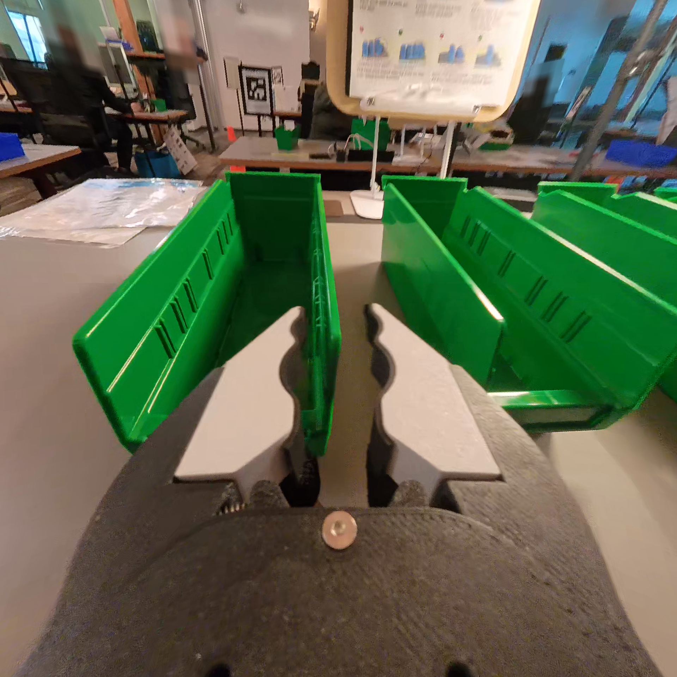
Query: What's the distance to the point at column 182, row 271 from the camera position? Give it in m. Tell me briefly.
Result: About 0.193 meters from the camera.
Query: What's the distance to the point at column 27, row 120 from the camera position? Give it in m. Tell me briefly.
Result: About 2.868 meters from the camera.
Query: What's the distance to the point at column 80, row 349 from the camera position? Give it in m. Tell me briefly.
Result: About 0.111 meters from the camera.
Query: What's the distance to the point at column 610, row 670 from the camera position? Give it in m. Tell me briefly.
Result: About 0.037 meters from the camera.
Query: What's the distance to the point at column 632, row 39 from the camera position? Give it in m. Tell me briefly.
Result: About 4.237 meters from the camera.
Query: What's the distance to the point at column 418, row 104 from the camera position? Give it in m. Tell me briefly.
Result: About 0.503 meters from the camera.
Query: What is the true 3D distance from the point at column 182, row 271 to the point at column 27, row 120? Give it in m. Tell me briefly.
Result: Roughly 4.585 meters in a straight line.
